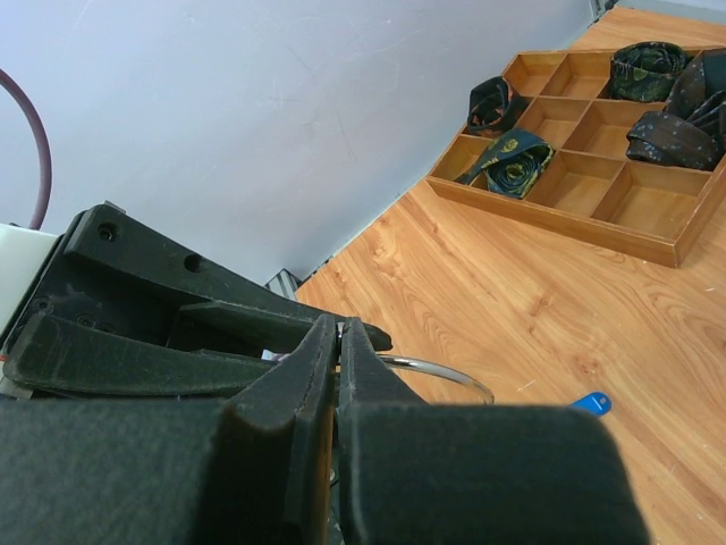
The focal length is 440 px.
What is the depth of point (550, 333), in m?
0.497
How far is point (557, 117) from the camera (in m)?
0.633
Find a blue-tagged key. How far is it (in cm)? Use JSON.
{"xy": [598, 402], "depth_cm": 43.1}
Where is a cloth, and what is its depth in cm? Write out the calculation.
Position in the image: (513, 164)
Edge pixels: (489, 189), (538, 137)
Span in pixels = √((538 − 489)² + (189 − 137)²) = 71 px
Real span ≈ 8.7 cm
Distance from the camera = focal length × real span ÷ span in pixels = 440 × 8.7 ÷ 71 = 53.9 cm
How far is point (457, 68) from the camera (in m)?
0.728
